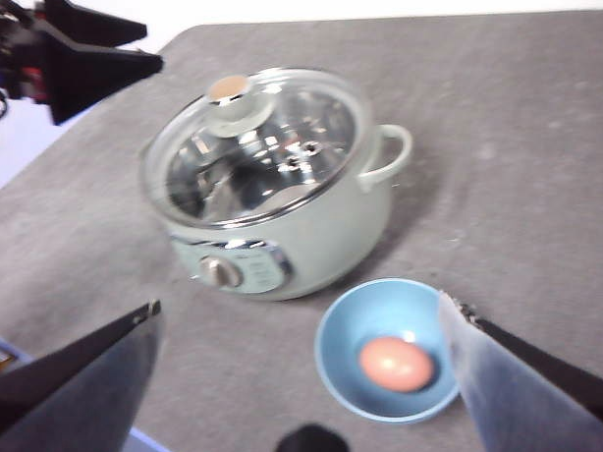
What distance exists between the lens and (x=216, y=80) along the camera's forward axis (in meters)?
0.84

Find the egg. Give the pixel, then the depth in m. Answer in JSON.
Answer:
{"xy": [398, 362], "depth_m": 0.353}

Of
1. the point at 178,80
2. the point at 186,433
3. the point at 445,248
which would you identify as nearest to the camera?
the point at 186,433

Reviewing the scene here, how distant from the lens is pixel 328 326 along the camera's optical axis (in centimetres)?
37.6

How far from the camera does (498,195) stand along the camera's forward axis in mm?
483

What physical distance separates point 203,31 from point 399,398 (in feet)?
3.08

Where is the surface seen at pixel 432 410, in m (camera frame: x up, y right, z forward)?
(-0.126, 0.090, 0.303)

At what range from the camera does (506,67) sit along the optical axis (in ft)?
2.05

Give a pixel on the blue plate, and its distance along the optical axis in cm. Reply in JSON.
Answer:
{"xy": [339, 385], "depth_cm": 35.1}

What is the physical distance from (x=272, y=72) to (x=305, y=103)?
0.162ft

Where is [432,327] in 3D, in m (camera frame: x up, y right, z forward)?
(-0.087, 0.113, 0.380)

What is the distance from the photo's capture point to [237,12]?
974 mm

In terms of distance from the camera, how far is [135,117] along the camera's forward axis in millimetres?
831

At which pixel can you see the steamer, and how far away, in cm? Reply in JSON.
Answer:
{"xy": [308, 239], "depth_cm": 38.7}

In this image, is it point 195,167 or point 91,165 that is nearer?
point 195,167

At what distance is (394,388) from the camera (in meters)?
0.36

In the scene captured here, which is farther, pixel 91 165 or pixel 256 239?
pixel 91 165

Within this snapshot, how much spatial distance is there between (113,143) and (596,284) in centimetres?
73.9

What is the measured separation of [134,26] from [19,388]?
1.341ft

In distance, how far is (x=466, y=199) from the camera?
19.34 inches
